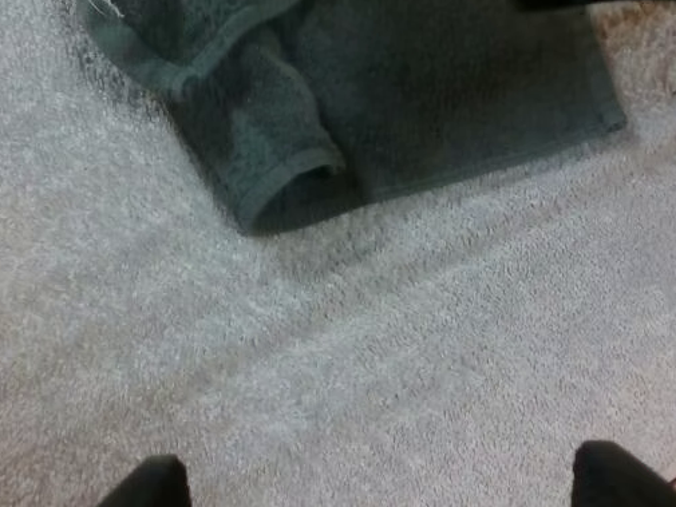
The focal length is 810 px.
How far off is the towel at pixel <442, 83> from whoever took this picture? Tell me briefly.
It's 37 centimetres away.
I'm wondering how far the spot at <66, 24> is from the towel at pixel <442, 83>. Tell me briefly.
They're about 16 centimetres apart.
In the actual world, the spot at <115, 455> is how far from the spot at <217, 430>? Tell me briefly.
Straight line: 4 centimetres.
